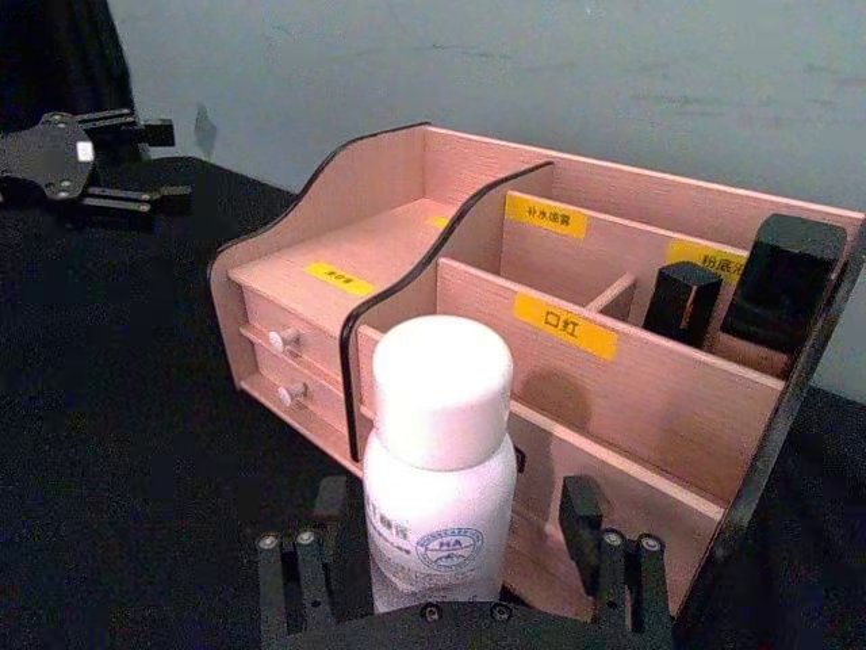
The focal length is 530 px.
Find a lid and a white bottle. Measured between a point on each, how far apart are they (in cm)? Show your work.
Lid: pixel (440, 366), depth ≈ 12.9 cm
White bottle: pixel (440, 473), depth ≈ 13.4 cm
Offset in the image plane ≈ 2.7 cm
Depth offset = 13.4 - 12.9 = 0.5 cm
Straight-line distance = sqrt(offset in the image plane^2 + depth offset^2) = sqrt(2.7^2 + 0.5^2) = 2.7 cm
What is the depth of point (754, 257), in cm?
19.2
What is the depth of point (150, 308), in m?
0.434
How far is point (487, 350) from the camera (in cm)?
13.4
